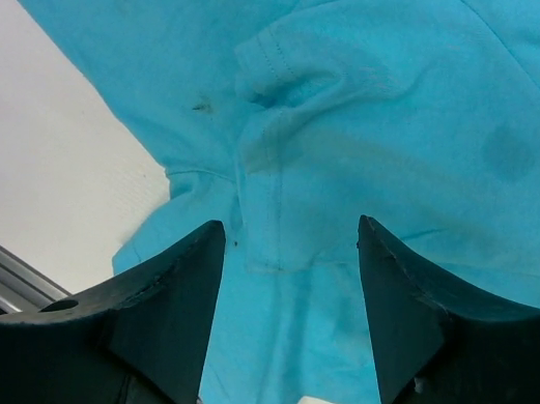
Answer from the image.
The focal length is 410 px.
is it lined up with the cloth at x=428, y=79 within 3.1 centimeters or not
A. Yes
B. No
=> B
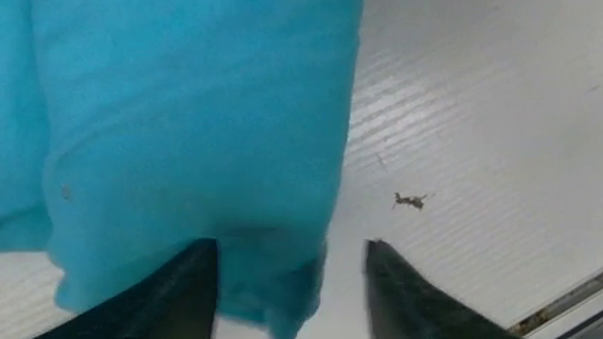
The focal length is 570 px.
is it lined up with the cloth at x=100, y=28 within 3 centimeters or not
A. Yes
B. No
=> B
